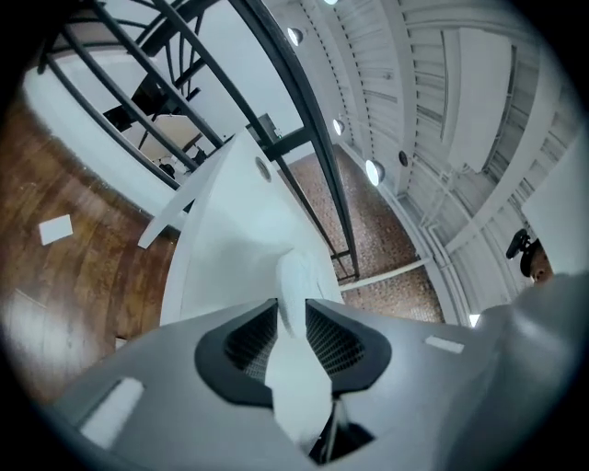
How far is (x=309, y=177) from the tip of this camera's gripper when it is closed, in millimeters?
5203

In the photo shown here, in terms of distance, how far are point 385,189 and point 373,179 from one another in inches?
61.71

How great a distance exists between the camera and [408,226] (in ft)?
8.937

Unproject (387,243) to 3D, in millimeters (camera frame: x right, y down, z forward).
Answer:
(2210, 244, 2878)

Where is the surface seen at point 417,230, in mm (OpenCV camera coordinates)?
(2594, -50, 2342)

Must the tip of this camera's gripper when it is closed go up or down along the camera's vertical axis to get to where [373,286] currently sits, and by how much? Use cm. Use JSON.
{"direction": "down", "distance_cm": 107.3}

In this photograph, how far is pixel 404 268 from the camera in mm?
2398

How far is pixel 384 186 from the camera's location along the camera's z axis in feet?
11.391

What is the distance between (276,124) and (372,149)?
11.475ft

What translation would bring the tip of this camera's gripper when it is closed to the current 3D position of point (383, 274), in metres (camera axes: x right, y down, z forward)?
(1.886, 0.824, 2.454)

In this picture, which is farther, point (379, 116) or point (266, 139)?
point (379, 116)

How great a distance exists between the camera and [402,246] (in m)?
2.714

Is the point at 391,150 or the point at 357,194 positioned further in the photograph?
the point at 357,194

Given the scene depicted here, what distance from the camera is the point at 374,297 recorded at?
2.471 meters

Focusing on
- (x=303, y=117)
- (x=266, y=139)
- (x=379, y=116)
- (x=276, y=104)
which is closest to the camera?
(x=303, y=117)

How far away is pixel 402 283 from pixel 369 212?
1911 millimetres

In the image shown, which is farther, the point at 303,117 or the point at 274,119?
the point at 274,119

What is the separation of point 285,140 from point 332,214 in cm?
344.6

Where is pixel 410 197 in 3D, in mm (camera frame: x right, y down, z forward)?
(2847, -860, 2724)

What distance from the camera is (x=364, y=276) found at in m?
2.750

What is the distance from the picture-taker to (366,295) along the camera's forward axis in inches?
100.17

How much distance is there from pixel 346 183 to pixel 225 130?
4.414m

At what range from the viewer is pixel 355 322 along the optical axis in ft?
0.214

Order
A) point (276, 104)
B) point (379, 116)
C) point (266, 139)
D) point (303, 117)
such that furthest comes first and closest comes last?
1. point (276, 104)
2. point (379, 116)
3. point (266, 139)
4. point (303, 117)

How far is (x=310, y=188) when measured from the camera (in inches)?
179.71

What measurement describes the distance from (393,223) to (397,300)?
1.825m

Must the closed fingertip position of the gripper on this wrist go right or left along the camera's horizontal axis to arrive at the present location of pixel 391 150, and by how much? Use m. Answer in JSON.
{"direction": "right", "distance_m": 2.449}
